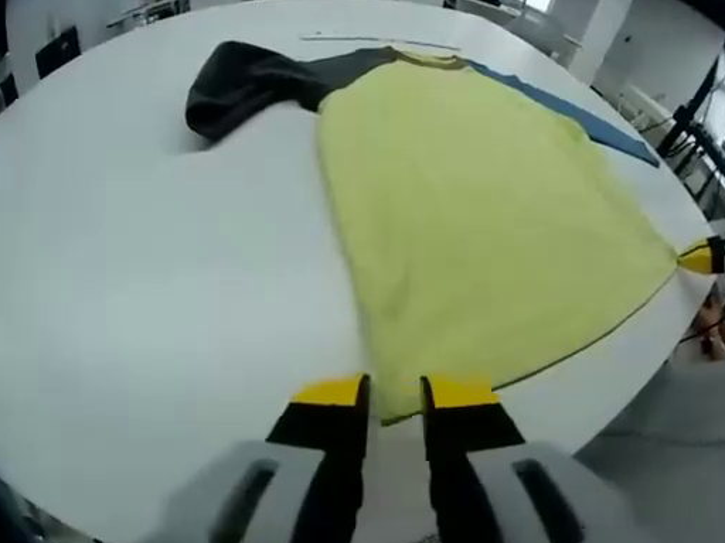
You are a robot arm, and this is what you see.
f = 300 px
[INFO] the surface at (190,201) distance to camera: 184 mm.
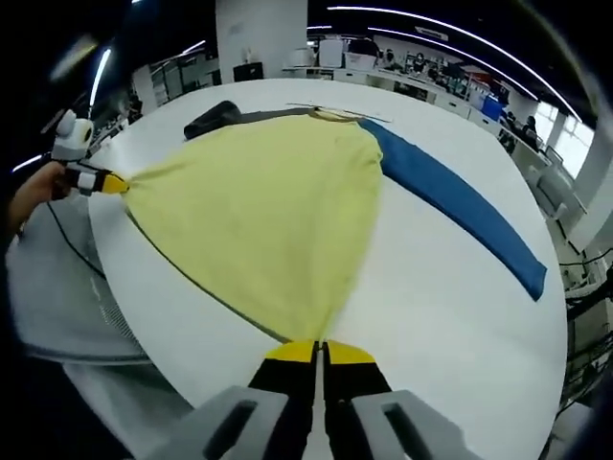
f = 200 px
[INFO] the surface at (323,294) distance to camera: 145 mm.
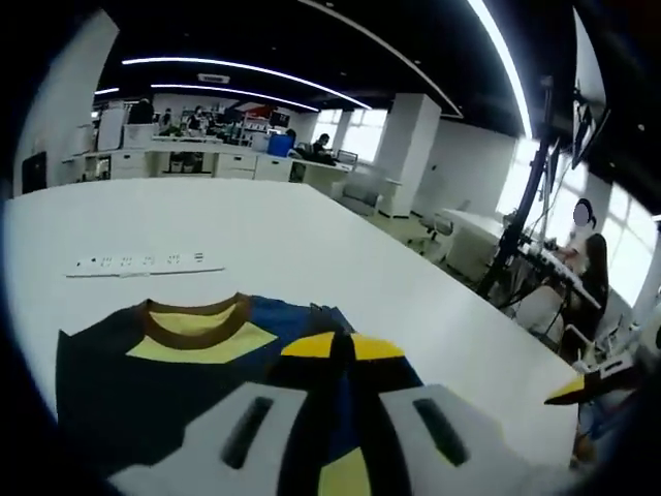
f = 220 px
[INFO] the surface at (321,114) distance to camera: 5636 mm.
